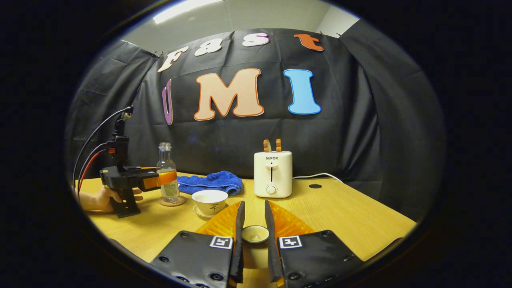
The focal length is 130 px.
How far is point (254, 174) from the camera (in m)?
0.424
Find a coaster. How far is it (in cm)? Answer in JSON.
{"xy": [182, 201], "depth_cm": 32.2}
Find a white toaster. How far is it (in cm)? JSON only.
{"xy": [273, 163], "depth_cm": 38.5}
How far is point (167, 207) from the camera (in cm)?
27.1
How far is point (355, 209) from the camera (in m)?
0.224
